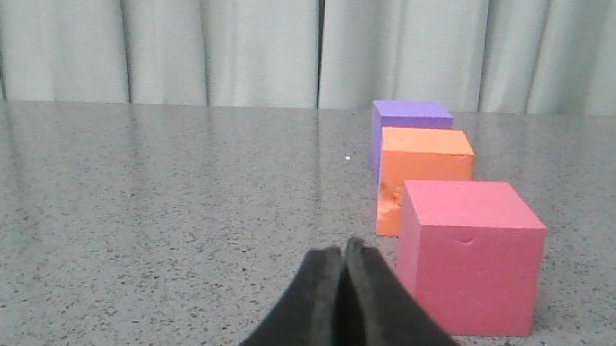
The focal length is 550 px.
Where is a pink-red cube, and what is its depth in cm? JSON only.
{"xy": [470, 239], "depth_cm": 25.7}
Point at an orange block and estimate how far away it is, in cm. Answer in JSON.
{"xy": [415, 153], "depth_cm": 35.1}
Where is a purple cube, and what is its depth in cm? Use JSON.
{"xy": [387, 113], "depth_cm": 45.6}
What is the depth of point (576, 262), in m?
0.350
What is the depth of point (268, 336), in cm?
8.1
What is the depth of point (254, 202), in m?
0.421
